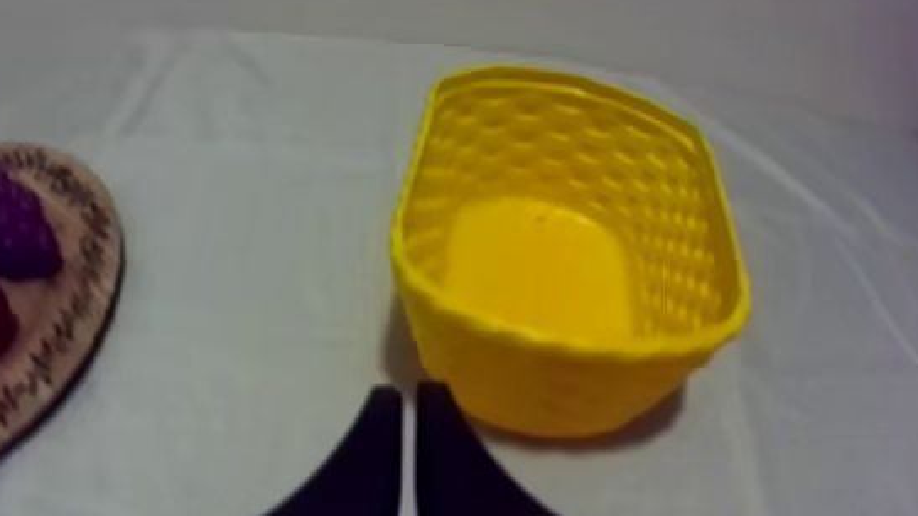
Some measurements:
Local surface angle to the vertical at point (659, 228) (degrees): 13
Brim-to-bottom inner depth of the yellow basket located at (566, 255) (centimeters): 10.2
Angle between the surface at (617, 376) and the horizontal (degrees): 84
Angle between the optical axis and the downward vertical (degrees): 44
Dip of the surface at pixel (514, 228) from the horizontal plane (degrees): 0
